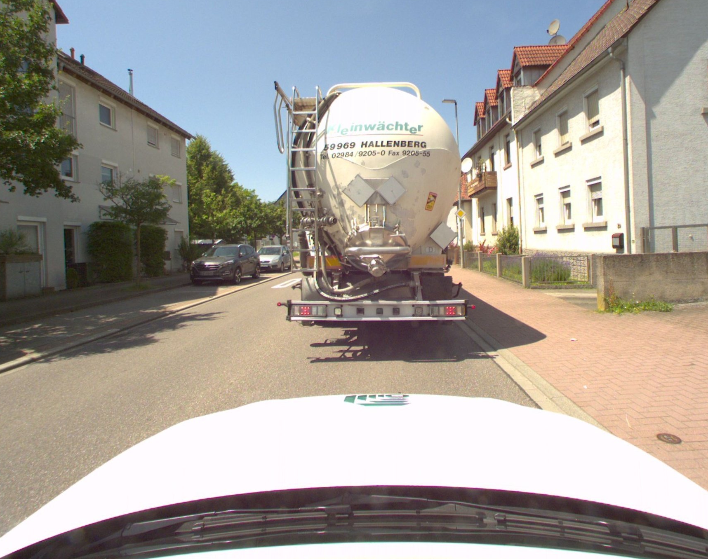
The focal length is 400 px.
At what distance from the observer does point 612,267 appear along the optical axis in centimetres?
733

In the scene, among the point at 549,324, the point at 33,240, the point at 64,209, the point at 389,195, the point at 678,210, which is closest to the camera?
the point at 389,195

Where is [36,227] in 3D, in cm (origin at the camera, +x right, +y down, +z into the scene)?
(-1056, -177, 1376)

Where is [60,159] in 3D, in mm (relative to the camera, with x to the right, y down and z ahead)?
(-6457, -2644, 8910)

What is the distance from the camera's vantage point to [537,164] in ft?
55.3

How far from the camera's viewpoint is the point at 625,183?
35.5 feet

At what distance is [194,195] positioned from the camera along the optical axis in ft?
130

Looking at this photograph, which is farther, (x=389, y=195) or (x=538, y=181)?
(x=538, y=181)

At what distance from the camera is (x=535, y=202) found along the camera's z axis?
17.4 meters

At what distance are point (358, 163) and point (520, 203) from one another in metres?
16.2

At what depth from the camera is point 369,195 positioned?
519 centimetres

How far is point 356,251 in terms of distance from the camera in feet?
16.4

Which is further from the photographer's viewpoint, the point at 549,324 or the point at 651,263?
the point at 651,263

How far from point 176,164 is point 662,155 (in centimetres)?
2358

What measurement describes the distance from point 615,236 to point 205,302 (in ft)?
40.2

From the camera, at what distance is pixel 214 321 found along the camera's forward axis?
8.75 m

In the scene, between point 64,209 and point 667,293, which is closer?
point 667,293

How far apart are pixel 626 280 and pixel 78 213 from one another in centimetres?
1849

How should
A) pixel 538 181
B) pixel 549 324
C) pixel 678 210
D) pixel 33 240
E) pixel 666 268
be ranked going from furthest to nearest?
1. pixel 538 181
2. pixel 33 240
3. pixel 678 210
4. pixel 666 268
5. pixel 549 324

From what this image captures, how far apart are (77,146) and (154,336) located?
179 inches

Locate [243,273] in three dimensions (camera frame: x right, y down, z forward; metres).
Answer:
(-4.72, -0.30, 17.53)

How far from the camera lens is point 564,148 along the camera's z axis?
559 inches

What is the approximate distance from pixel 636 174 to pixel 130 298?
1530cm
